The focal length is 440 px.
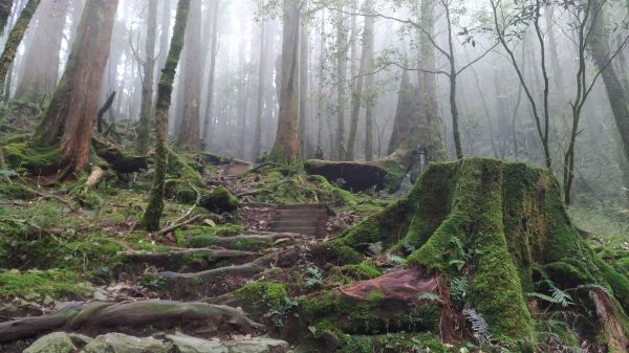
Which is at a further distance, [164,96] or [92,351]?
[164,96]

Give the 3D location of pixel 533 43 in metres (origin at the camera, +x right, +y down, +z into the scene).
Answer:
(17.38, -10.58, 34.59)

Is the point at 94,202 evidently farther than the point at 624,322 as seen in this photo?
Yes

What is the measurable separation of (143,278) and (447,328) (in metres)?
3.33

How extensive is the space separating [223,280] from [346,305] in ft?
6.64

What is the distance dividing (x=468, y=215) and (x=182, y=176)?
26.5ft

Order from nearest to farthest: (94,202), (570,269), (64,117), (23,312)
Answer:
(23,312) < (570,269) < (94,202) < (64,117)

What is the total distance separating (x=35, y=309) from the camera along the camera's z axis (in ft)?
12.1

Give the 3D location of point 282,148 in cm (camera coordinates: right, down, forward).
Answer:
(-109, -97, 1487)

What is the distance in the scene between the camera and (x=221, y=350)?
3.33m

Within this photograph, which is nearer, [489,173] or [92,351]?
[92,351]

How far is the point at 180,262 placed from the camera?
5555 mm

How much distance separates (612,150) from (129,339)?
29810mm

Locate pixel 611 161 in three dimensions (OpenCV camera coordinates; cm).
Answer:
(1698, -84, 2486)

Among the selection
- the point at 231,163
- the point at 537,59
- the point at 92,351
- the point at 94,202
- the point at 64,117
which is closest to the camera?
the point at 92,351

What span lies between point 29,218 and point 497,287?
5.40 metres

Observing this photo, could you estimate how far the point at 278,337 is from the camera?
12.2ft

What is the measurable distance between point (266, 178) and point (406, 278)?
9.19 metres

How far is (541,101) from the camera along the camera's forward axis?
80.8ft

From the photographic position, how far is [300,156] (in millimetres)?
14258

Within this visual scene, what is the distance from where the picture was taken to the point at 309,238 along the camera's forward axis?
7.84 meters

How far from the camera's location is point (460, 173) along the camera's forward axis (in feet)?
16.2

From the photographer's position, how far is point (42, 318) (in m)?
3.37
